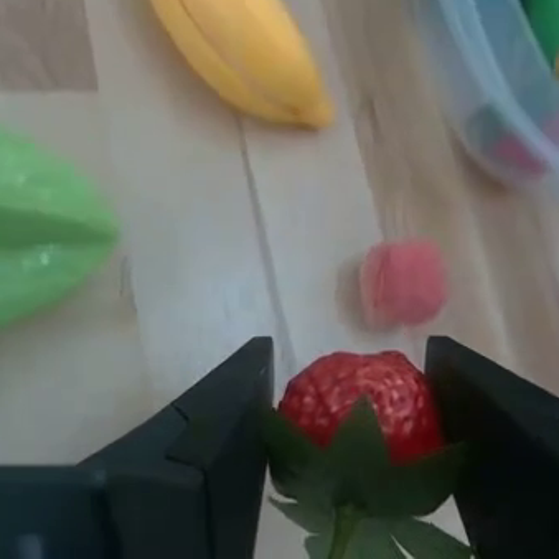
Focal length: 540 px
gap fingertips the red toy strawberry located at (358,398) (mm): 23
